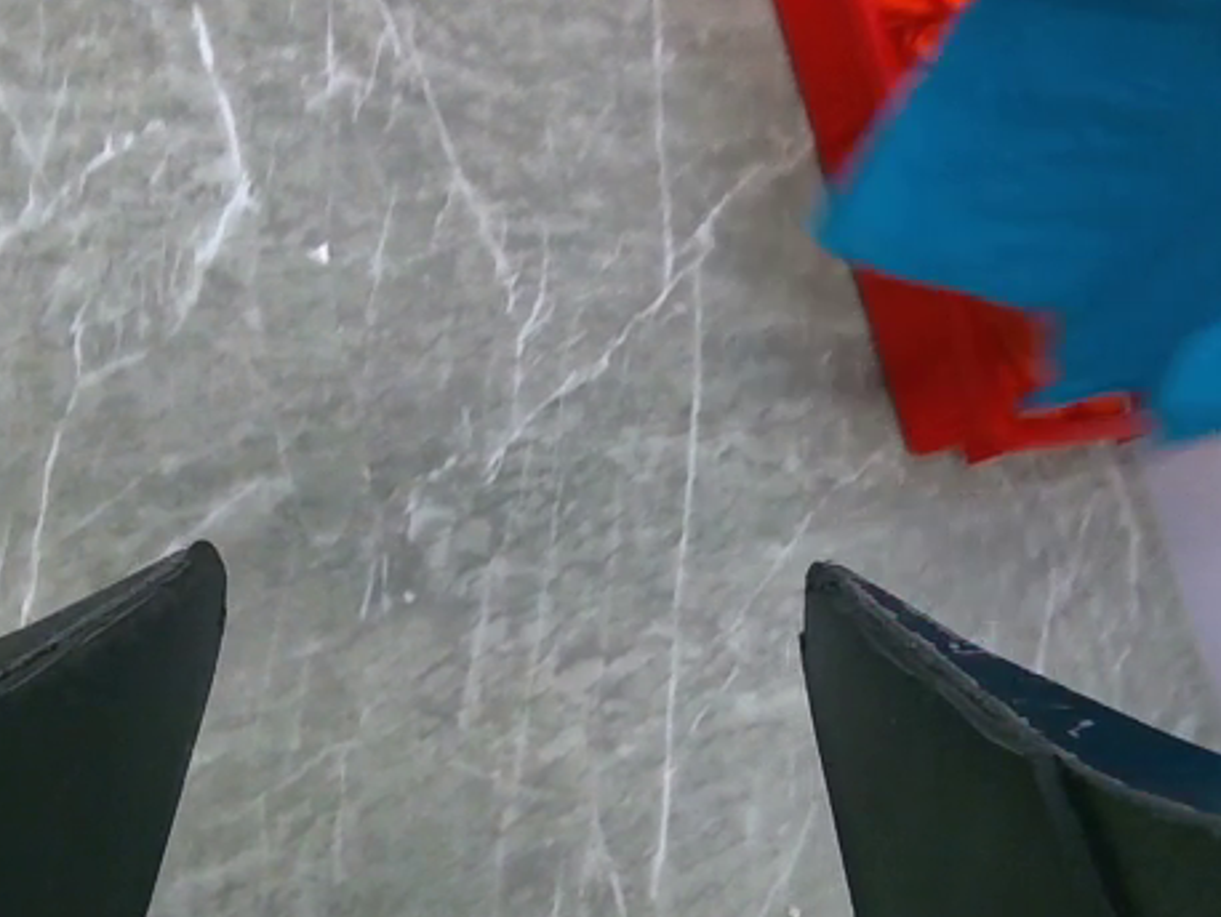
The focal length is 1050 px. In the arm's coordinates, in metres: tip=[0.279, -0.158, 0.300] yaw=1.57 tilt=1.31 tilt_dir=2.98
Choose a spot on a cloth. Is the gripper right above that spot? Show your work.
Cloth: pixel (1107, 211)
Where the gripper would land: (132, 756)
Error right in the image ≈ 0.278 m
Error up in the image ≈ 0.195 m
Image right, in the arm's axes = (cos(yaw), sin(yaw)) = (cos(1.57), sin(1.57)) = (0.001, 1.000)
Image up, in the arm's axes = (-sin(yaw), cos(yaw)) = (-1.000, 0.001)
Move = error right × image right + error up × image up = 0.278 × (0.001, 1.000) + 0.195 × (-1.000, 0.001) = (-0.195, 0.278) m
Goal = tip + move = (0.279, -0.158) + (-0.195, 0.278) = (0.084, 0.120) m
Length of the move = √((-0.195)² + 0.278²) = 0.340 m
Lined up (within 0.02 m)? 0.340 ≥ 0.02, so no
